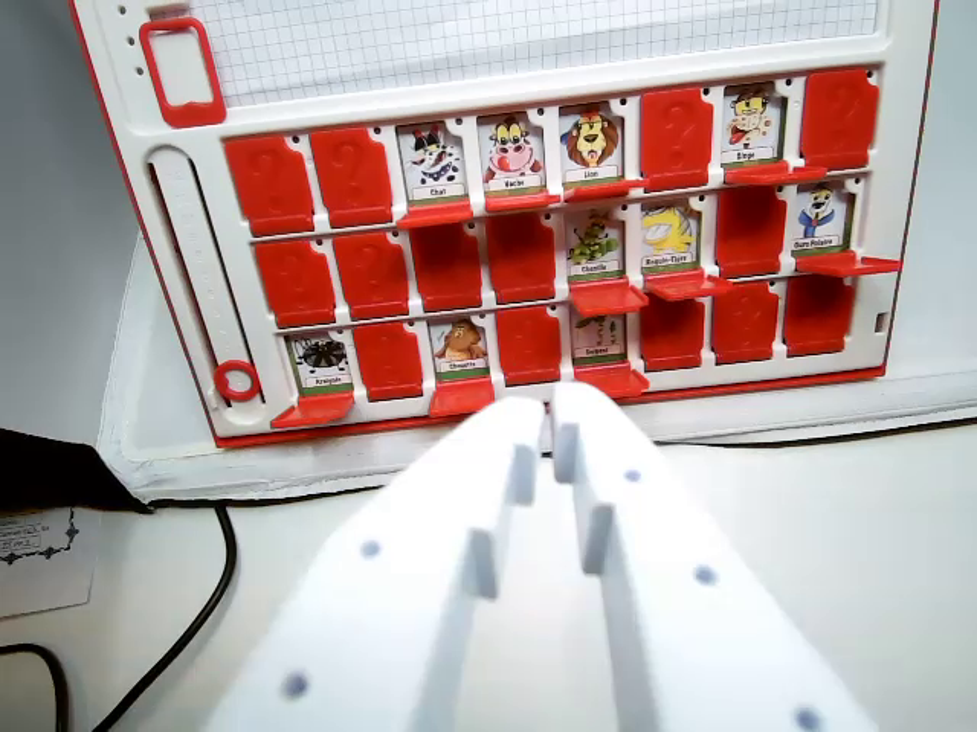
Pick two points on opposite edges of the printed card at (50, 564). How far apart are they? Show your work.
True size ≈ 4.7 cm
Opposite edges: (50, 511), (50, 610)
Size in the image = 610 − 511 = 99 px
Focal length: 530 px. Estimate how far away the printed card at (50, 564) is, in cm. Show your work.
Distance from the camera = focal length × true size / size in the image = 530 × 4.7 / 99 = 25.2 cm
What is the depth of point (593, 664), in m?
0.22
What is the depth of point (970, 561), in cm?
23.1
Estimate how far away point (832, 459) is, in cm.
25.5
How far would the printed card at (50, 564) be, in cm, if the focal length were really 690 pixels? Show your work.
Distance from the camera = focal length × true size / size in the image = 690 × 4.7 / 99 = 32.8 cm
